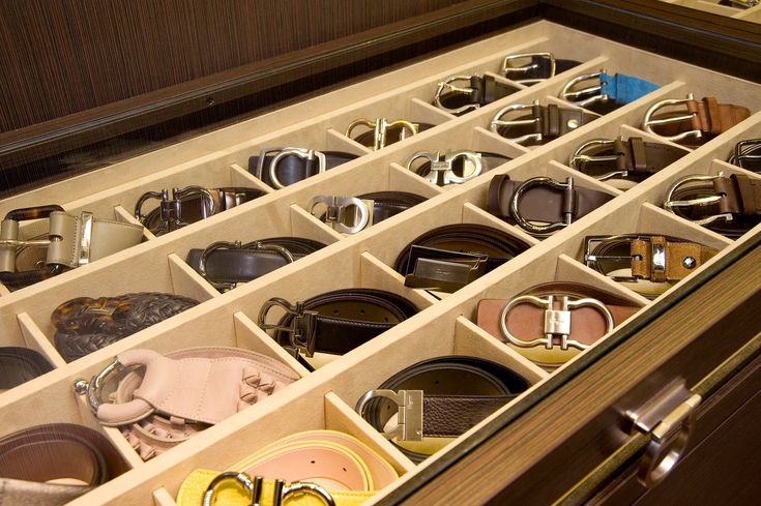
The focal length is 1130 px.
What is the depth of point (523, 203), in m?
0.859
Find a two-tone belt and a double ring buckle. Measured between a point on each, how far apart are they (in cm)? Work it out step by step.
Two-tone belt: at (438, 400), depth ~ 68.6 cm
Double ring buckle: at (553, 320), depth ~ 73.9 cm
Gap in the image plane ~ 9.0 cm
Depth gap = 73.9 - 68.6 = 5.3 cm
Total distance = sqrt(gap in the image plane**2 + depth gap**2) = sqrt(9.0**2 + 5.3**2) = 10.4 cm
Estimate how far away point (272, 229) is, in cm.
83.1
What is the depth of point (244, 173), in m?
0.862
